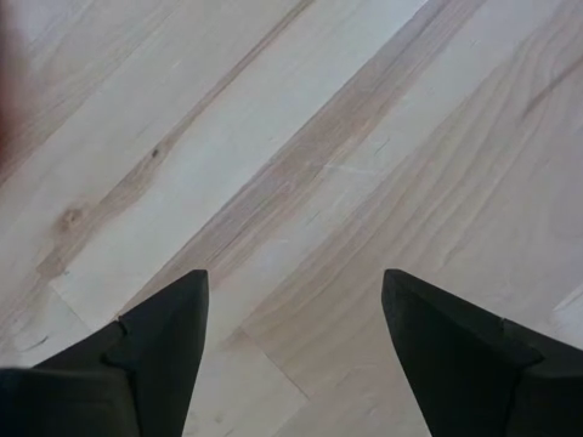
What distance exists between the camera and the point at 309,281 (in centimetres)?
19.0

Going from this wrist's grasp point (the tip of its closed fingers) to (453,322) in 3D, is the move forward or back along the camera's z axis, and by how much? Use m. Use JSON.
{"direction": "back", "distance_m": 0.034}

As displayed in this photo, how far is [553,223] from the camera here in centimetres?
19.0

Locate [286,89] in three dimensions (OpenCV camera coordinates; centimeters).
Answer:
(-0.3, -6.5, 19.9)

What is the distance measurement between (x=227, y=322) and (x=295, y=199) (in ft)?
0.225

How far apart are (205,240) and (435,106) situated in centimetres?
13.0

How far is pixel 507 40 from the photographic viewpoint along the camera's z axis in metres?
0.198

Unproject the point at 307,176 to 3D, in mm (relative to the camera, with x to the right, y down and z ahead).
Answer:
(8, -21, 195)

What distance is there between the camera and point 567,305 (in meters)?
0.186

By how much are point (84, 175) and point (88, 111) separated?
35 mm

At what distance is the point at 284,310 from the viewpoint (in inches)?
7.46

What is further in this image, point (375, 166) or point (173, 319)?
point (375, 166)

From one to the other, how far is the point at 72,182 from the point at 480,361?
0.658ft

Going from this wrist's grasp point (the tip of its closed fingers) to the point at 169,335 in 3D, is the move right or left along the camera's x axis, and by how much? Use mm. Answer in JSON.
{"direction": "left", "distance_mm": 25}

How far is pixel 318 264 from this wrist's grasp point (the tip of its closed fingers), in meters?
0.082

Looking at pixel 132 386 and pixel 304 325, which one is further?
pixel 304 325

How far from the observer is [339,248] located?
192 mm

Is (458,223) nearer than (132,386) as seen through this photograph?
No

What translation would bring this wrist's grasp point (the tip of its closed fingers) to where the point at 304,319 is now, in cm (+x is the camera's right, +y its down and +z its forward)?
(0.4, 2.8, 7.9)

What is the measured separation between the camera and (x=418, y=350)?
0.292ft

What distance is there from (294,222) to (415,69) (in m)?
0.096

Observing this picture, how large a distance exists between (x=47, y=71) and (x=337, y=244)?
0.591 ft

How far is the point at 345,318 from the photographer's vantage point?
188mm

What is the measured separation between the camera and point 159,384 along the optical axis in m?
0.069

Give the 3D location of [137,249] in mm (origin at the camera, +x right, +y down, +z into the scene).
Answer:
(-78, 16, 194)
